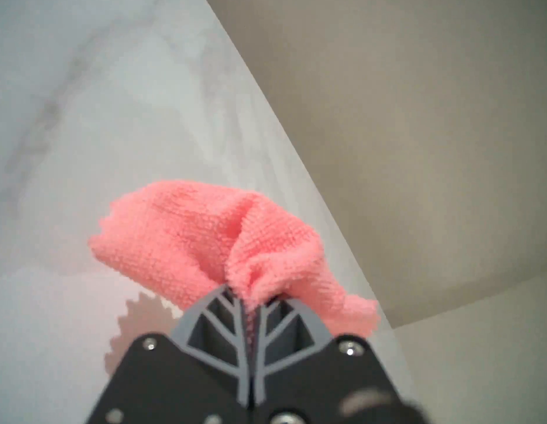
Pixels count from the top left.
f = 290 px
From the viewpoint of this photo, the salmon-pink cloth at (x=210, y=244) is 113 millimetres away.
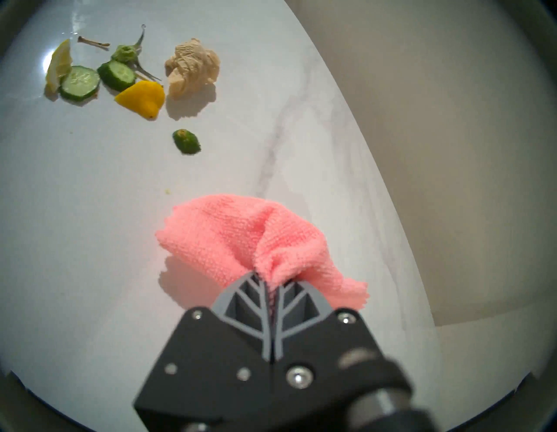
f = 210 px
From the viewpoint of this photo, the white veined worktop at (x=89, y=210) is 101 millimetres away.
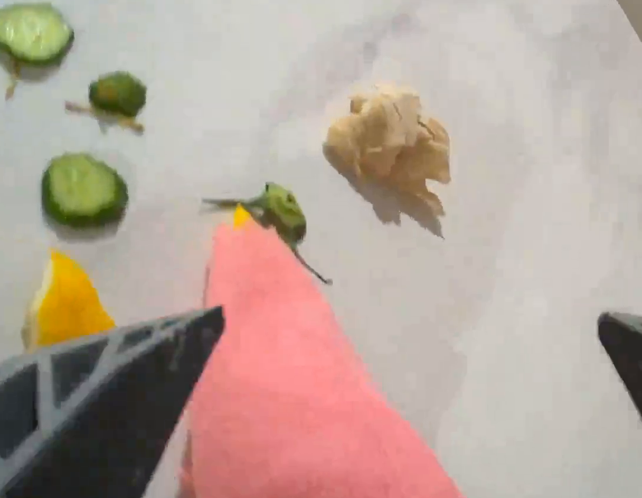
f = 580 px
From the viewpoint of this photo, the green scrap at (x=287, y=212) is 245 millimetres away.
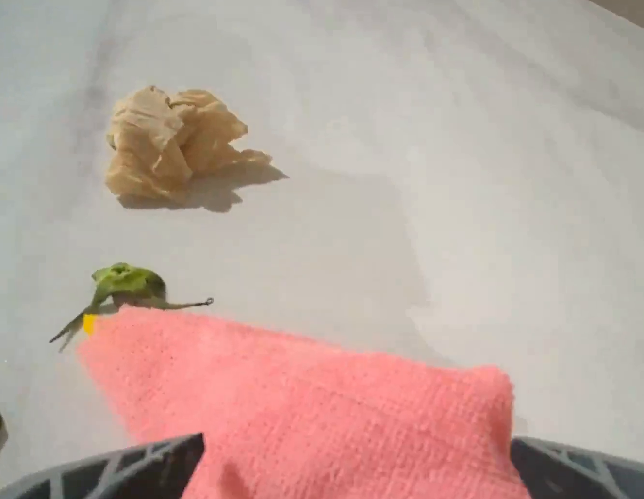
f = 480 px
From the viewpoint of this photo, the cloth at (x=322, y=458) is 97 millimetres away.
